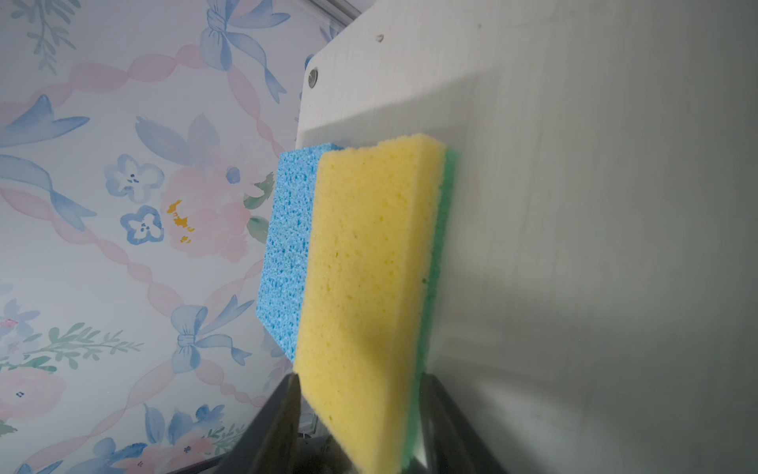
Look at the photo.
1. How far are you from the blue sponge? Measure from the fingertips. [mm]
102 mm
